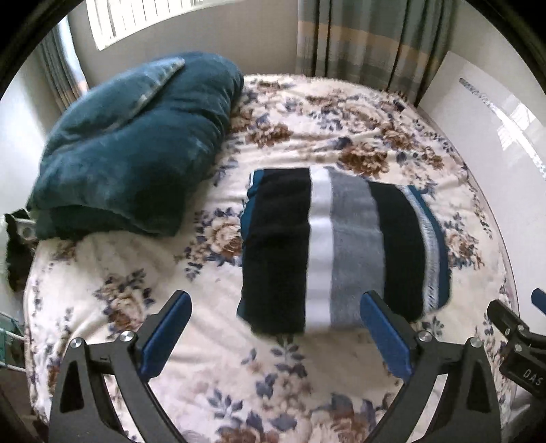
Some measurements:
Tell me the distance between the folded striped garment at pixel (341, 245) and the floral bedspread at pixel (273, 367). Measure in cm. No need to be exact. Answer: 25
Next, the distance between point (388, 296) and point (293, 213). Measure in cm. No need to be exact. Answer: 15
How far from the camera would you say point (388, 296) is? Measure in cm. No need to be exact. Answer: 21
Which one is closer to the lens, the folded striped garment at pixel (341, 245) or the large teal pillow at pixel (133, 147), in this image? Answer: folded striped garment
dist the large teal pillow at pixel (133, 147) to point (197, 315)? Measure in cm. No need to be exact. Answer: 34
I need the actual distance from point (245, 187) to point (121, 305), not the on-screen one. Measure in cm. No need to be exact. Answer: 40
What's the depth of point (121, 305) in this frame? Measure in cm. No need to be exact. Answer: 34
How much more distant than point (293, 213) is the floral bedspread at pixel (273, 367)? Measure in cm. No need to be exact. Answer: 7
